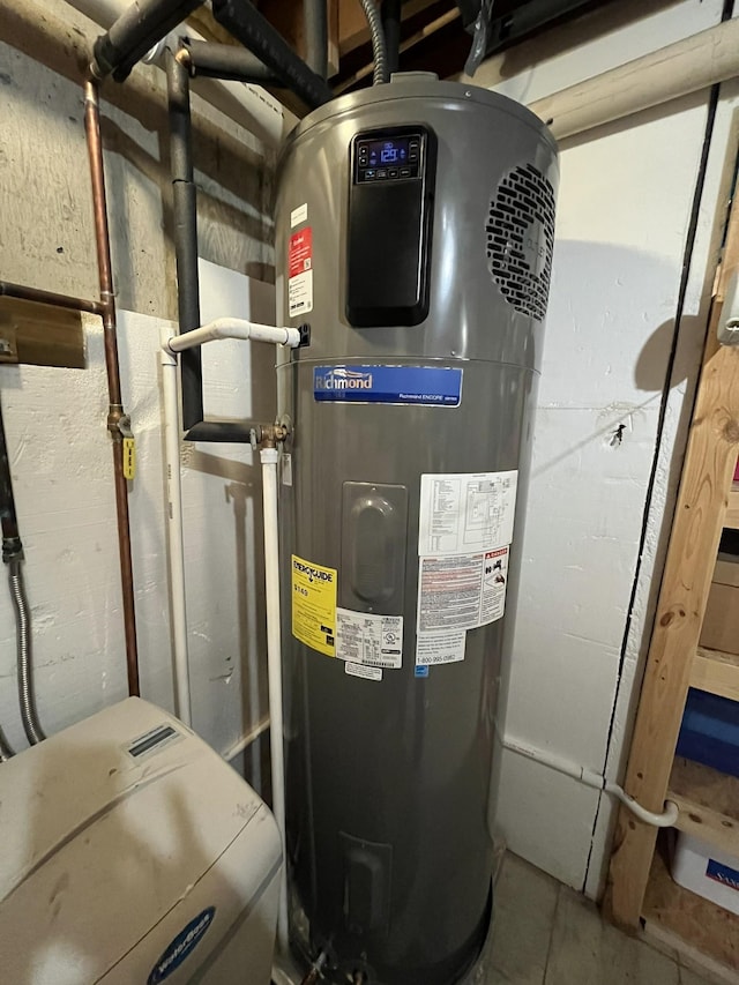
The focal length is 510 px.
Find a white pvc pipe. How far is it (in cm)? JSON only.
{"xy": [274, 670], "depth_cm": 102.2}
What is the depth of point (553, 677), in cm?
140.4
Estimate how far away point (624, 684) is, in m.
1.303
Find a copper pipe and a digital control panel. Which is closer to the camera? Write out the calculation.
Copper pipe: at (112, 371), depth ≈ 98.1 cm
Digital control panel: at (389, 225), depth ≈ 79.3 cm
Compare the depths: 79.3 < 98.1
Answer: digital control panel
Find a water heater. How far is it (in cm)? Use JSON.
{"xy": [401, 504], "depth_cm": 86.3}
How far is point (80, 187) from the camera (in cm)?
93.9
